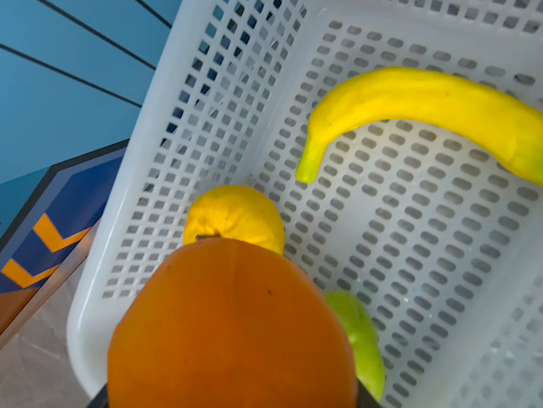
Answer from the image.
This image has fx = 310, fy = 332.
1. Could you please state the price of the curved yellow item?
The price cannot be determined from the photo.
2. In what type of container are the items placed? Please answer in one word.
Basket
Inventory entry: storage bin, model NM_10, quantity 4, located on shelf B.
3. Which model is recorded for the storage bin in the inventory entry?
The recorded model is NM_10.
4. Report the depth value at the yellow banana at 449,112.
Approx. 19.4 cm
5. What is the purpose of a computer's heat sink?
To dissipate heat from components
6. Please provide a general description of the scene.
A white perforated plastic basket holds several items that look like fruit, including a curved yellow one and a partly hidden green one. A large orange object dominates the foreground at the bottom of the view. Outside the basket, a blue surface with dark lines and a dark blue panel with orange markings are visible.
